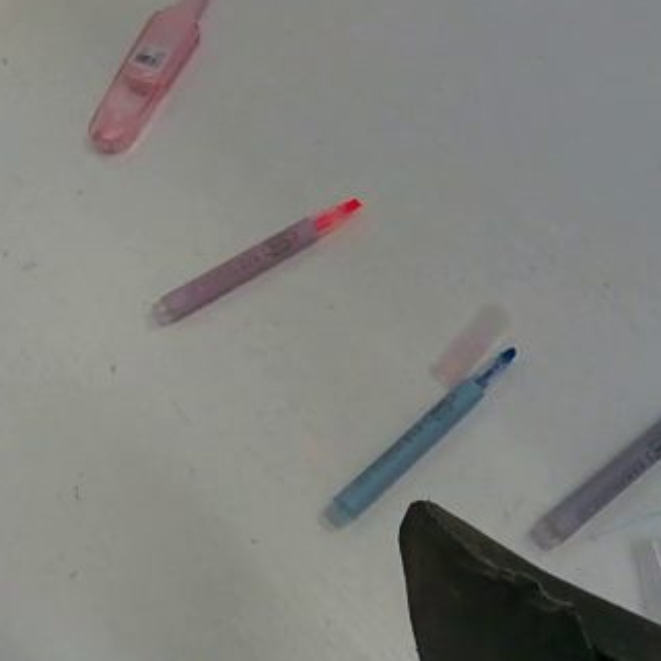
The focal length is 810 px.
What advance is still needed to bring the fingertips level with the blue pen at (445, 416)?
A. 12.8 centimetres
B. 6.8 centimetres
A
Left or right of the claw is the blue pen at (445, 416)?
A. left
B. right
B
